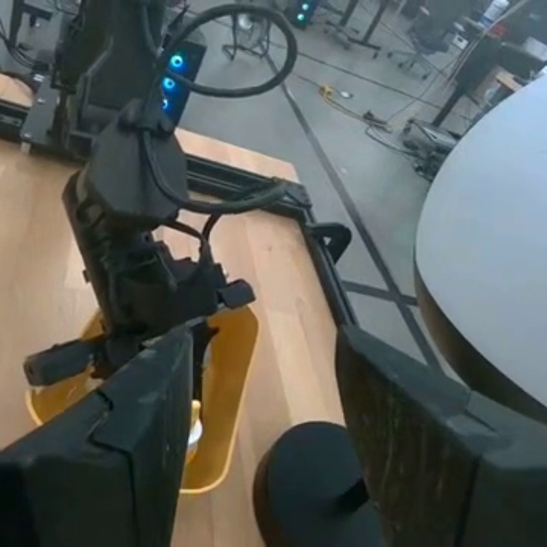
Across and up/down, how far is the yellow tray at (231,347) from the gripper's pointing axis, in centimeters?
You'd move 1.1 cm right and 17.0 cm down.
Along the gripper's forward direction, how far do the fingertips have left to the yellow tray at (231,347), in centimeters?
30.9 cm in the pointing direction.
